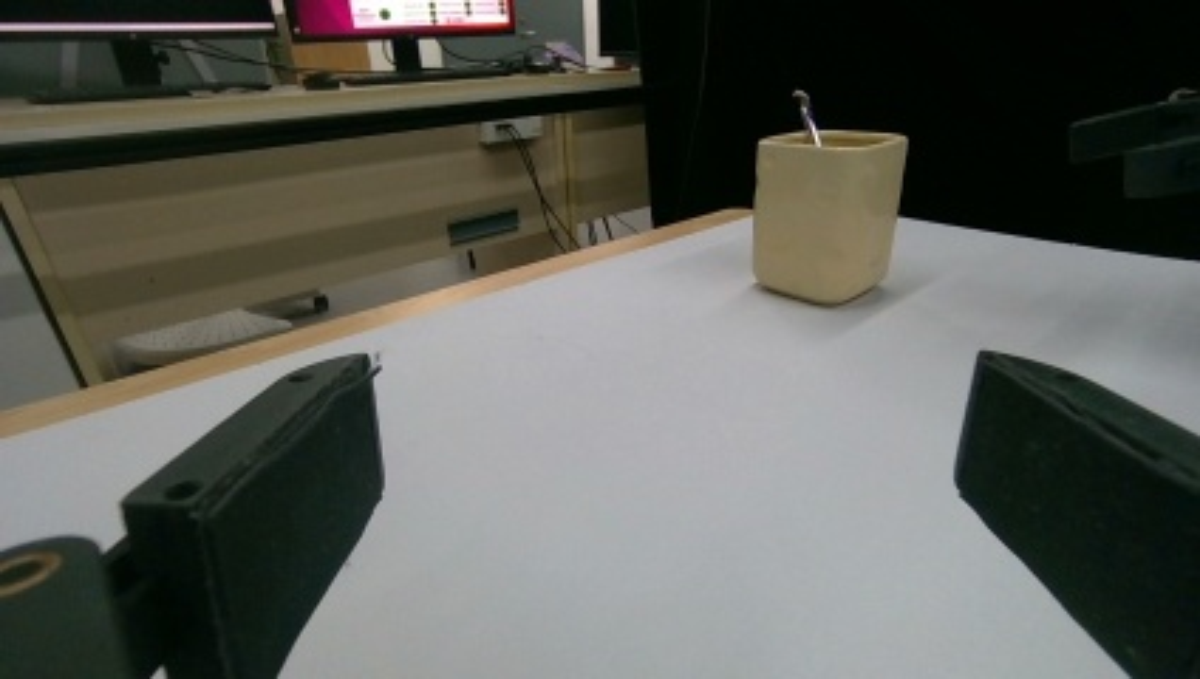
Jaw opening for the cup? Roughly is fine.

Just about 10 cm.

